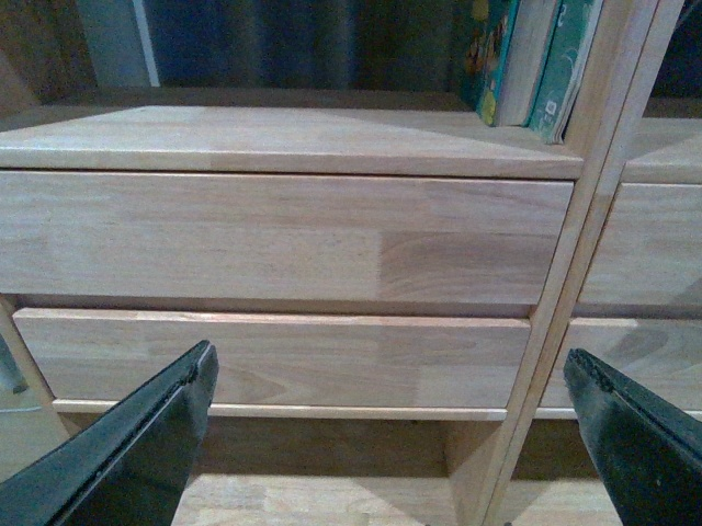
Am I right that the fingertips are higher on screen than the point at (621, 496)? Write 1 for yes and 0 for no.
1
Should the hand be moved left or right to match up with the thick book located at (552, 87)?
right
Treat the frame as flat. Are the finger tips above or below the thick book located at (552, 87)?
below
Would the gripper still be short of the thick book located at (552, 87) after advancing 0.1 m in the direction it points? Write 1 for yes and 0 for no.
1
